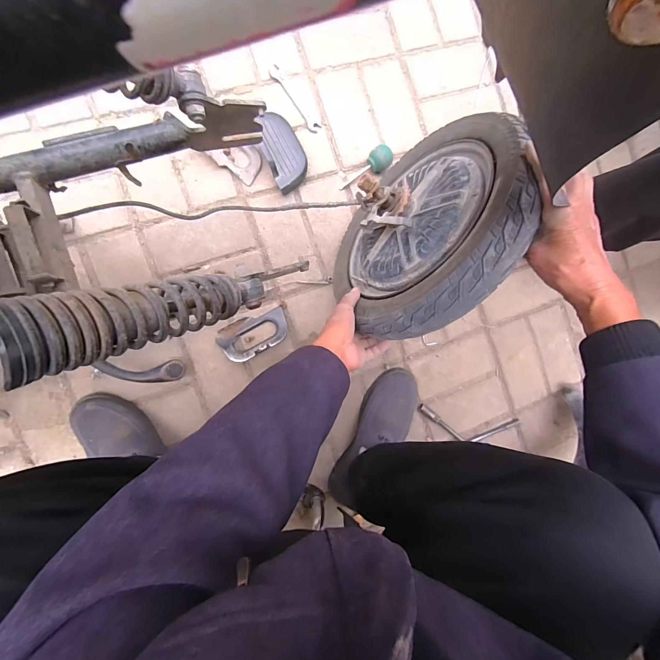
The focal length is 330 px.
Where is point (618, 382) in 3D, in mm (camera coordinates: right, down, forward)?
(267, 48, 298)

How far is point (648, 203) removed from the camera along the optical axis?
17.70 inches

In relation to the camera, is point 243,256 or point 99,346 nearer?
point 99,346

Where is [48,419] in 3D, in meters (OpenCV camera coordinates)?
(-0.503, 0.159, 0.609)

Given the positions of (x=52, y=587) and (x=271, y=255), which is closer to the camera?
(x=52, y=587)

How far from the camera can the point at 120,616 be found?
18.3 cm

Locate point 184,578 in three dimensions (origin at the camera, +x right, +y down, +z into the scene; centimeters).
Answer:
(-8.6, 14.6, 20.2)

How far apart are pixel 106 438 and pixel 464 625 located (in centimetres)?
58.9

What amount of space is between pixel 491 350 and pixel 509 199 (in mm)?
451

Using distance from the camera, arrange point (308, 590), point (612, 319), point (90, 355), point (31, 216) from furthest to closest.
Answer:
point (31, 216) → point (612, 319) → point (90, 355) → point (308, 590)

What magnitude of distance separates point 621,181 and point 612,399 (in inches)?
14.56

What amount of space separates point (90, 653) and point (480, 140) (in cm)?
59.1

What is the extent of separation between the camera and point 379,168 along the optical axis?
64.0 centimetres

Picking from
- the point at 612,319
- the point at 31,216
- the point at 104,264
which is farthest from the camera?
the point at 104,264

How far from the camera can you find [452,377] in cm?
70.3

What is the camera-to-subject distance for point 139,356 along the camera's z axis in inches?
24.22

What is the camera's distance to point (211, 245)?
63.0 cm

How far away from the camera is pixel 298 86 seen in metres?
0.641

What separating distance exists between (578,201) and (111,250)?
0.714 m

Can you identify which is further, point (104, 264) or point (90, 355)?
point (104, 264)

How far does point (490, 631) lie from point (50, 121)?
0.894 m

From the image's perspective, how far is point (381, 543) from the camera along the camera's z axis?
0.655ft

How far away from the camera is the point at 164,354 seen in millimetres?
621
